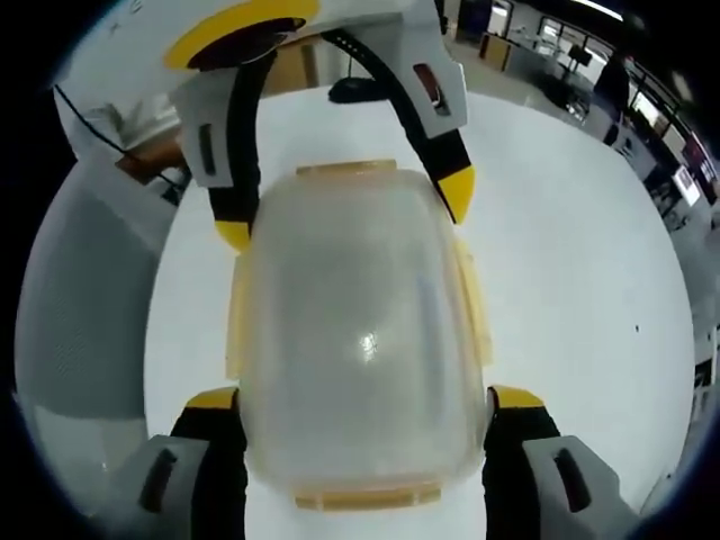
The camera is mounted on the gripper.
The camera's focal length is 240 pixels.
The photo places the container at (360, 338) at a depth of 11.9 cm.
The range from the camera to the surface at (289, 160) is 24.3 cm.
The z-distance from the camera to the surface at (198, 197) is 22.9 cm.
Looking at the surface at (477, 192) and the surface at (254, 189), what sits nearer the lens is the surface at (254, 189).
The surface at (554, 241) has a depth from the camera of 19.8 cm.
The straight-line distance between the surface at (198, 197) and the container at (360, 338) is 26.2 cm.
